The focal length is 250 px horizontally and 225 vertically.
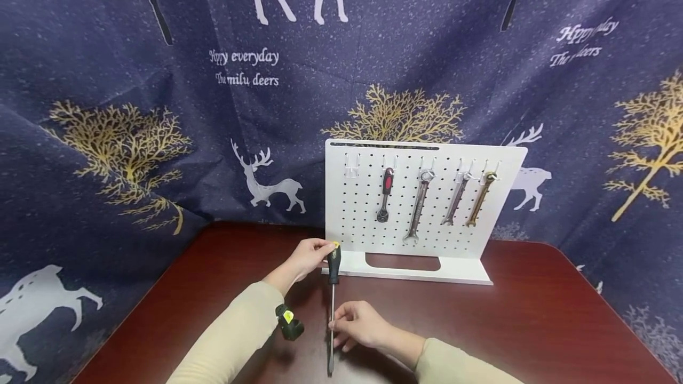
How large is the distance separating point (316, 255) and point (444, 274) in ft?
1.063

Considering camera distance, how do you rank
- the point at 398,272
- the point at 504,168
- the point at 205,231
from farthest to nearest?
the point at 205,231 → the point at 398,272 → the point at 504,168

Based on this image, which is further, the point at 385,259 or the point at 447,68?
the point at 385,259

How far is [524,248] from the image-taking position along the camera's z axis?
0.698 metres

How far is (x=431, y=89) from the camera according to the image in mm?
477

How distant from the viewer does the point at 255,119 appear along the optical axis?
49.1 centimetres

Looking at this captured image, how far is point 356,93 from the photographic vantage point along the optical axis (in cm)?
44.6

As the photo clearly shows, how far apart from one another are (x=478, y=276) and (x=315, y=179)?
464mm

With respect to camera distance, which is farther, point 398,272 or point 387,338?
point 398,272

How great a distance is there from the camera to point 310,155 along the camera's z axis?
52.7 centimetres

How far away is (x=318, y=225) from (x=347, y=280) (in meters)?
0.199

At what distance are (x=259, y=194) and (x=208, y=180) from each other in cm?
13.4

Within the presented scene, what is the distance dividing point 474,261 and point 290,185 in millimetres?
513

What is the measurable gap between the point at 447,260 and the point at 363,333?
0.344 m

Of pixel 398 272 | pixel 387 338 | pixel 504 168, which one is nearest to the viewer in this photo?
pixel 387 338

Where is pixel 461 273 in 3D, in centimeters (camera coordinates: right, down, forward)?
(28.5, 21.8, 60.2)

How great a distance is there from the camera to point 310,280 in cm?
57.8

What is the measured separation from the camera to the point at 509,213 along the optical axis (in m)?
0.660

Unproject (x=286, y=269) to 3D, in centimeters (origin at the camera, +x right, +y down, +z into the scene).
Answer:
(-10.0, 15.1, 44.0)

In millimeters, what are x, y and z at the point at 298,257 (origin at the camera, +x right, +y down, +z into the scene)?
(-83, 136, 466)

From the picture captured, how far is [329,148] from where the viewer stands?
0.516 m

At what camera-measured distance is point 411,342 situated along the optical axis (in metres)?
0.367

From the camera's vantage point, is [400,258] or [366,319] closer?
[366,319]
